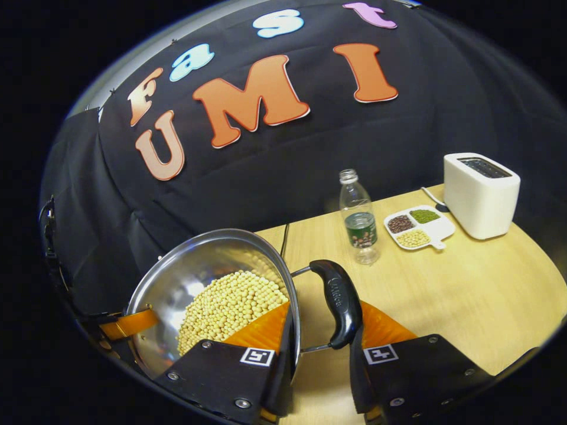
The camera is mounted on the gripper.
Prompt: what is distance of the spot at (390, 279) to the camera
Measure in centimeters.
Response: Maybe 30.1 cm.

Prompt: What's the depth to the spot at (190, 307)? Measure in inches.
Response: Its depth is about 8.4 in.

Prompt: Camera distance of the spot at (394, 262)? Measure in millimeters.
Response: I'd say 332 mm.

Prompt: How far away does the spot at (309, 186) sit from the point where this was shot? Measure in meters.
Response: I'd estimate 0.659 m.

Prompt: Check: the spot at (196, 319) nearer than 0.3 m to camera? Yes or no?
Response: Yes.

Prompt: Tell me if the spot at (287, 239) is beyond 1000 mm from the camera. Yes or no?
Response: No.

